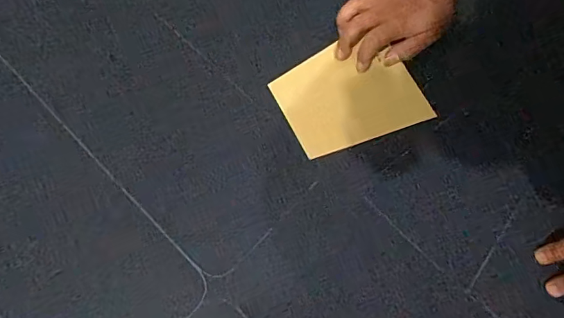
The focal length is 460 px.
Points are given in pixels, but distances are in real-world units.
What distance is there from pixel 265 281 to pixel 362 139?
19.5 centimetres

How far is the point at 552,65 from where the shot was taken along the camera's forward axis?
52.4 centimetres

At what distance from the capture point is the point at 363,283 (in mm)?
539

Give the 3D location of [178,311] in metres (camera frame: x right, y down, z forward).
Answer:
(-0.108, 0.160, 0.498)

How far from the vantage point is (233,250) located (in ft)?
1.77

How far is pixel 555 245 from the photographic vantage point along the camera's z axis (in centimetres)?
46.9

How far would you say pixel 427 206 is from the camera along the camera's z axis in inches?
21.69

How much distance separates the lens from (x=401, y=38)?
0.55m

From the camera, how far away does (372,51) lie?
550mm

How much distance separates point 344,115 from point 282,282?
0.21 meters

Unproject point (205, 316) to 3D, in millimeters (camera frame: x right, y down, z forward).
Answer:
(-80, 164, 494)

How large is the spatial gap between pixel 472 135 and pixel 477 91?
0.175 feet

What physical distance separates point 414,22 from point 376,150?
0.16 metres

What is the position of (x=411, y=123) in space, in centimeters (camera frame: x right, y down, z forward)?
(15.2, -4.3, 53.6)

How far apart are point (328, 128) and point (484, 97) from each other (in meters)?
0.19

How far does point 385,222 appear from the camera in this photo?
552mm

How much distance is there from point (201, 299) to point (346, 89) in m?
0.29

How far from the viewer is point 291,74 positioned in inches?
22.19
